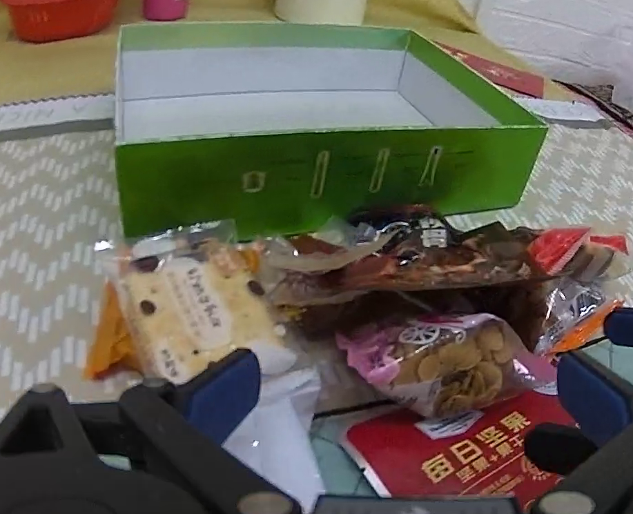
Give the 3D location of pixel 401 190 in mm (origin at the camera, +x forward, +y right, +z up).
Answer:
(310, 52, 40)

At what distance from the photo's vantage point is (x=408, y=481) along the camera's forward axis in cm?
18.7

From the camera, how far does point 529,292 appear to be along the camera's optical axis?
227 mm

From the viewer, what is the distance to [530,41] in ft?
2.909

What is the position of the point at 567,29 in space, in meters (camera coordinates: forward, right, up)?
(0.884, 0.496, 0.469)

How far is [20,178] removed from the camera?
0.316m

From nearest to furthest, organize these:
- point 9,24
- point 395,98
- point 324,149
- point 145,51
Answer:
point 324,149 < point 145,51 < point 395,98 < point 9,24

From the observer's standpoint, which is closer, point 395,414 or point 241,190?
point 395,414

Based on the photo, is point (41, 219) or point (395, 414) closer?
point (395, 414)

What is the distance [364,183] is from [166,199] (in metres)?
0.113

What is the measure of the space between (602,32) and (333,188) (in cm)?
96.6

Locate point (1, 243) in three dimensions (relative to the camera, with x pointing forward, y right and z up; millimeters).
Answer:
(267, -192, 5)

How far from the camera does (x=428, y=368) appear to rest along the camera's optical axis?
0.193 metres

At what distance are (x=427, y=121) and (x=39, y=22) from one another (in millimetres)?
461

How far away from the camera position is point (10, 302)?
0.779 ft

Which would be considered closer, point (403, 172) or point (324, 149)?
point (324, 149)

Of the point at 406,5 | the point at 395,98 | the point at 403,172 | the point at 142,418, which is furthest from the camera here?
the point at 406,5

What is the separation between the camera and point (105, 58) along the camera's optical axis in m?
0.488

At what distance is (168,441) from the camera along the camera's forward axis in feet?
0.259

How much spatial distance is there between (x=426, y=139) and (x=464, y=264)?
10.1 cm

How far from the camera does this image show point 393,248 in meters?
0.245

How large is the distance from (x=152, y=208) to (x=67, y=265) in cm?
6.2

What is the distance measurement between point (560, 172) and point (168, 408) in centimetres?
42.3
